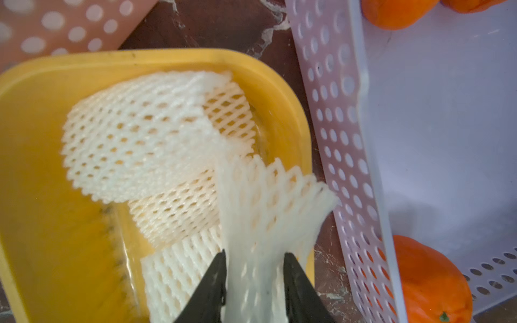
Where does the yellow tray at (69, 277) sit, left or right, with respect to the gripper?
left

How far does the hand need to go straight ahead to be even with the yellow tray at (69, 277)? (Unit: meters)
0.010 m

